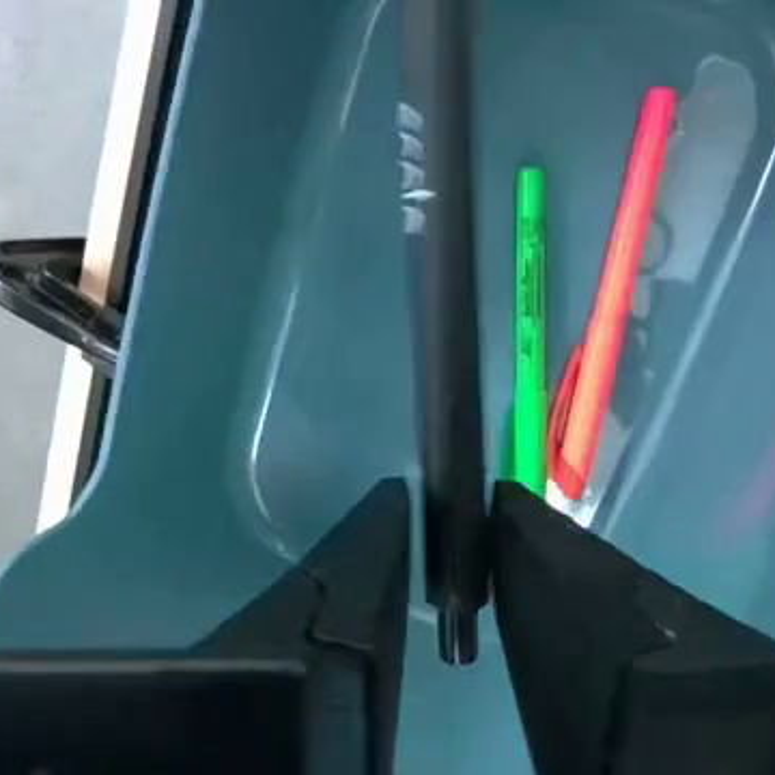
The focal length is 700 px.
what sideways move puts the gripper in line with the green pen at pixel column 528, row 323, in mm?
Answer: right: 36
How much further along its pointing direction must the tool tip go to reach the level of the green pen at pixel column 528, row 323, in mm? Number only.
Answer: 142
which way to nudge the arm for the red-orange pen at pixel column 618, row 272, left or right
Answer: right
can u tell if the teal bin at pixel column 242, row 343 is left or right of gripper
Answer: left
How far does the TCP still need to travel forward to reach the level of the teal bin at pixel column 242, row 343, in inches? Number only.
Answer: 6.2
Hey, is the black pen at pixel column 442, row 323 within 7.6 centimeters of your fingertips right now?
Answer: Yes
